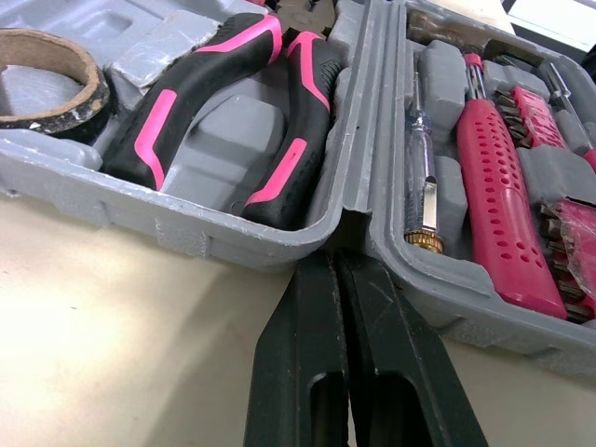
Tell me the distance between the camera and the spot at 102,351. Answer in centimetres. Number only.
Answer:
8.1
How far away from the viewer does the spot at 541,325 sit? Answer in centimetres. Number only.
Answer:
8.4
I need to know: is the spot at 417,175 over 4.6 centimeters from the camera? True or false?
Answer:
true
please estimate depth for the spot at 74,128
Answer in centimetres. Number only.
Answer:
9.0
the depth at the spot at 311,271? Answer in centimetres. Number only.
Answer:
8.2
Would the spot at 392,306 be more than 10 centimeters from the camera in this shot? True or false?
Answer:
false
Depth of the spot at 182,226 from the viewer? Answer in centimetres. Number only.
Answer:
8.0
